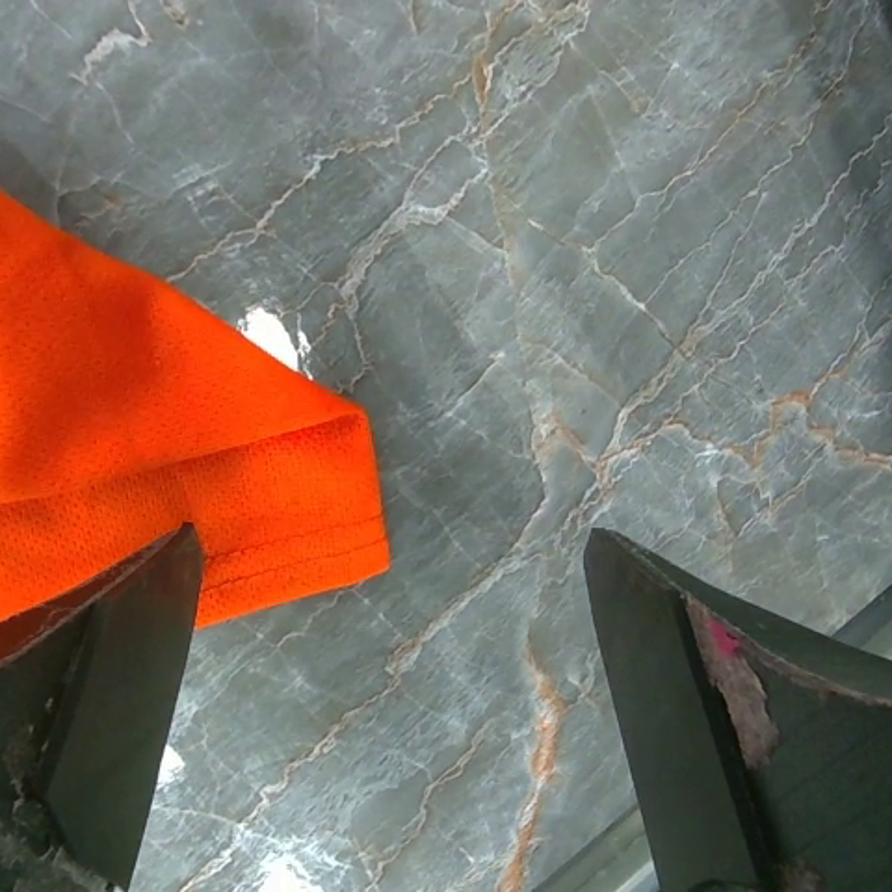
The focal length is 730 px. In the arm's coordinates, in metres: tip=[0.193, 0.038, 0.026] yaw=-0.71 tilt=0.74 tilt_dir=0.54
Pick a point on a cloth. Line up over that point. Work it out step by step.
Cloth: pixel (26, 407)
Where the gripper would land: (377, 532)
Error right in the picture ≈ -0.065 m
Error up in the picture ≈ 0.033 m
Picture right, in the arm's axes = (cos(yaw), sin(yaw)) = (cos(-0.71), sin(-0.71)) = (0.758, -0.652)
Picture up, in the arm's axes = (-sin(yaw), cos(yaw)) = (0.652, 0.758)
Move = error right × picture right + error up × picture up = -0.065 × (0.758, -0.652) + 0.033 × (0.652, 0.758) = (-0.028, 0.067) m
Goal = tip + move = (0.193, 0.038) + (-0.028, 0.067) = (0.165, 0.105) m
Length of the move = √((-0.028)² + 0.067²) = 0.073 m
Lined up already (within 0.02 m)? 0.073 ≥ 0.02, so no
